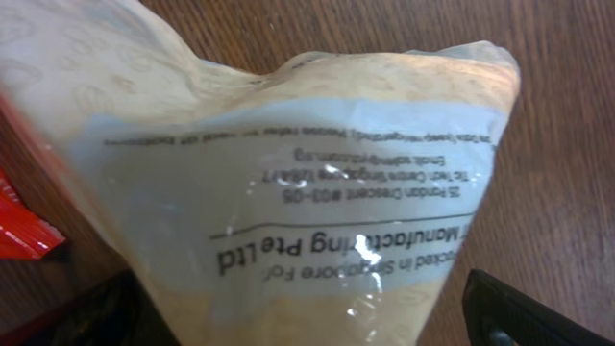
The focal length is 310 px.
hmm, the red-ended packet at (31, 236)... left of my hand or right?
left
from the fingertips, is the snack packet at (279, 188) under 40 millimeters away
no
